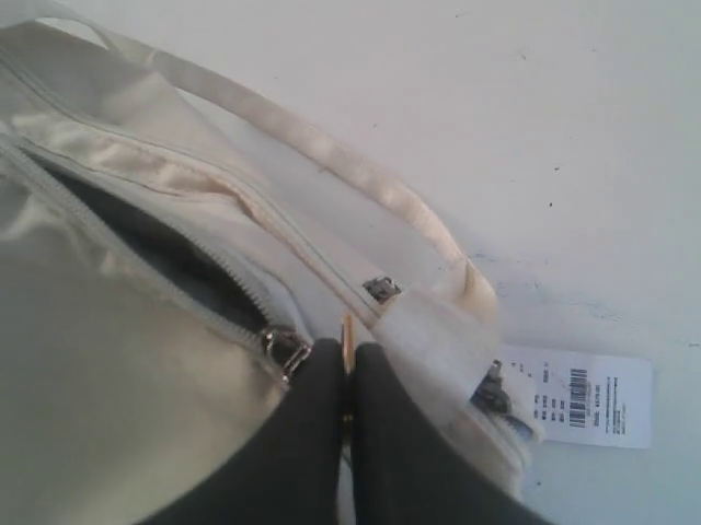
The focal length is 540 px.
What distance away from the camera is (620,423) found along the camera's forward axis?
290 mm

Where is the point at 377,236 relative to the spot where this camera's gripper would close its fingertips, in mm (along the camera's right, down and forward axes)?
(18, -33, 207)

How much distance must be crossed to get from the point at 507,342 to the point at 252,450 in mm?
254

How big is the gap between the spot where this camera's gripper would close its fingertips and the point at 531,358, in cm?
21.1

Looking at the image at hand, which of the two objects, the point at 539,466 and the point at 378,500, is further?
the point at 539,466

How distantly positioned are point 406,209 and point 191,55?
17.9 centimetres

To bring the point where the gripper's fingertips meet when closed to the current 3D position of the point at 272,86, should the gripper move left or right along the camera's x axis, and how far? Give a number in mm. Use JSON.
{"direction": "left", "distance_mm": 49}

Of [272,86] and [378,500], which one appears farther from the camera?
[272,86]

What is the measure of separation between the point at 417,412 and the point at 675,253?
277 mm

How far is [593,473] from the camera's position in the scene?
28.7 cm

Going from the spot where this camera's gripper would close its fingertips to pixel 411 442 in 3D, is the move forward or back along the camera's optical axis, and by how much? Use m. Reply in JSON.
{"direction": "back", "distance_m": 0.041}

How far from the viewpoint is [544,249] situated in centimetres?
31.3

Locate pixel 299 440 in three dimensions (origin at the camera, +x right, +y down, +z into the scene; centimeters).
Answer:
(-0.7, 2.9, 7.8)

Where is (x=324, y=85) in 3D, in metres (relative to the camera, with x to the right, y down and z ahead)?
(-0.016, -0.098, 0.348)

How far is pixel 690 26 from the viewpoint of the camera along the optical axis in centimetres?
33.0

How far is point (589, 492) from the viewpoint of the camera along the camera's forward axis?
0.286m

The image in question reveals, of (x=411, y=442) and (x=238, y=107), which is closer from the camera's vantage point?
(x=411, y=442)

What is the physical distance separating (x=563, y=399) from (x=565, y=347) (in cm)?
2.8

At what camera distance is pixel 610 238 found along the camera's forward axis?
310 mm

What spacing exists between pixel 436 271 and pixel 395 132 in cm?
9.1

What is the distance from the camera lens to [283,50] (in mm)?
356

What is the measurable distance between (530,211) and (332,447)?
269 mm

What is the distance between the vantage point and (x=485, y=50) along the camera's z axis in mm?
341

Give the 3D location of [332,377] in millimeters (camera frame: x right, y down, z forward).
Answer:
(-3, 25, 98)

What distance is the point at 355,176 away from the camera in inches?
13.10
